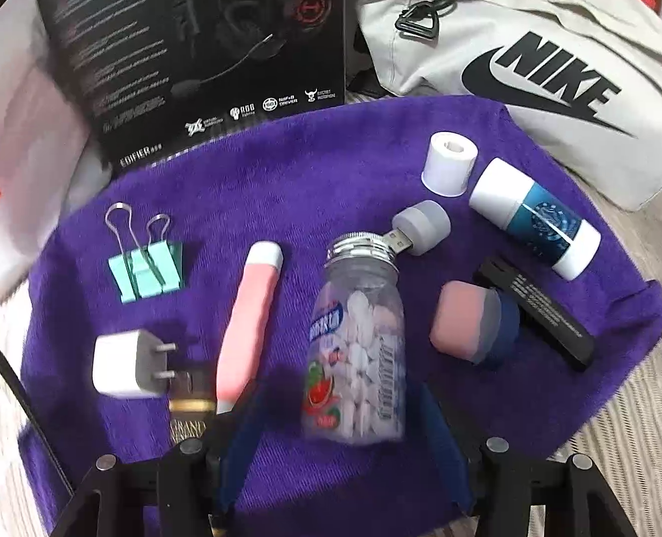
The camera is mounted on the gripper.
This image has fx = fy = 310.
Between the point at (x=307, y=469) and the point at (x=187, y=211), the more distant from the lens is the point at (x=187, y=211).
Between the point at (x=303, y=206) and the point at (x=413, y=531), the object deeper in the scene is the point at (x=303, y=206).
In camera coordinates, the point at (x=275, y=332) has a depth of 13.5 cm.
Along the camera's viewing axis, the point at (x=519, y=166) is 17.5 cm out.
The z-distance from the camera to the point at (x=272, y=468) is 10.4 cm.
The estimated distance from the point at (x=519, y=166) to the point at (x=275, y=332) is 18.8 cm.
